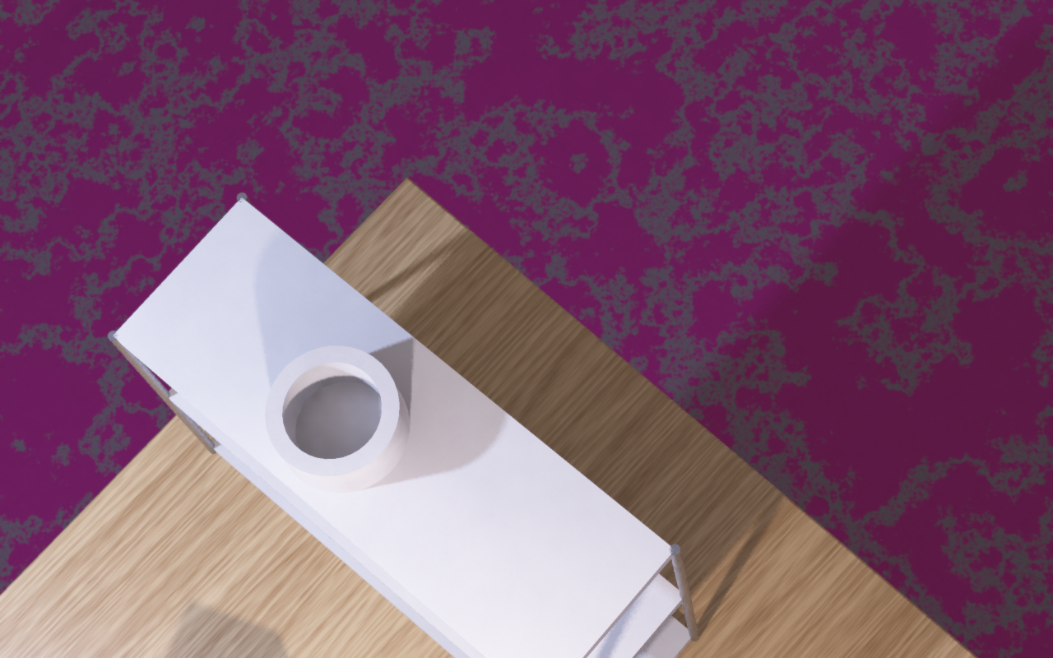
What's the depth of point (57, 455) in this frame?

about 3.14 metres

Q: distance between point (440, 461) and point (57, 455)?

about 1.51 metres

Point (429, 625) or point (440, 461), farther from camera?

point (429, 625)

